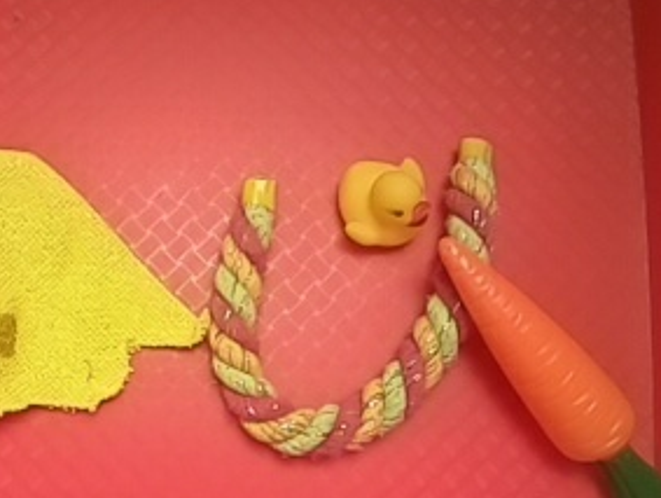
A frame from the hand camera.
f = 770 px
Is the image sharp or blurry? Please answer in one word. Blurry
What depth would a depth sensor at the camera report for the spot at pixel (22, 99)? (in millimetres) No need to be exact. About 305 millimetres.
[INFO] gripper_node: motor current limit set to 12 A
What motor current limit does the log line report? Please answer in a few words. The limit is 12 A.
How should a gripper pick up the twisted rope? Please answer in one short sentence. It should grasp the rope firmly near the middle of its curve and lift it slowly, as the ends may swing.
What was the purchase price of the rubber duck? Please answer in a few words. The photo cannot show that.
What's the camera depth reading for the spot at pixel (269, 68)? (in millimetres) No need to be exact. About 328 millimetres.
What's the depth to the carrot located at (540, 358)? (in millimetres) No need to be exact. About 291 millimetres.
Estimate the true distance between the carrot located at (540, 358) and the spot at pixel (218, 393). (in millimetres) No need to be exact. About 116 millimetres.
